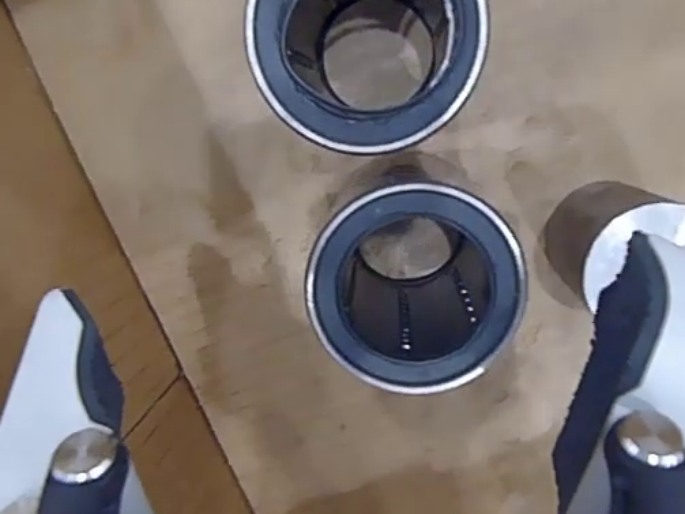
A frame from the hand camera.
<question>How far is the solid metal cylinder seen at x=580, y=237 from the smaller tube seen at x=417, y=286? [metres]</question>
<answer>0.054 m</answer>
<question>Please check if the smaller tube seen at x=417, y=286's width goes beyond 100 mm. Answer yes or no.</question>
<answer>no</answer>
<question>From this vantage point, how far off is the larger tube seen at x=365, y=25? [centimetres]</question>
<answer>19.5 cm</answer>
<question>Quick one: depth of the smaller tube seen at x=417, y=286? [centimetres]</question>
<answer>20.5 cm</answer>
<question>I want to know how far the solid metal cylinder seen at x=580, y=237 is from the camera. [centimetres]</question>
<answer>17.4 cm</answer>
